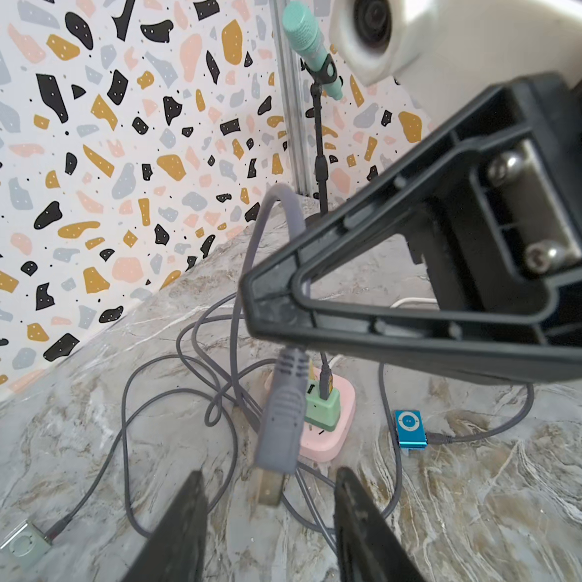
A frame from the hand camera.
how much further forward from the gripper tips to the green adapter near x=320, y=412
(in inches) Just the number. Answer: 8.0
How far apart are the fingertips and the pink socket block near x=338, y=441 in inches? Just the number. Answer: 11.9
Which way must you shift to be aligned with the green adapter near x=320, y=412: left or right? Answer: right
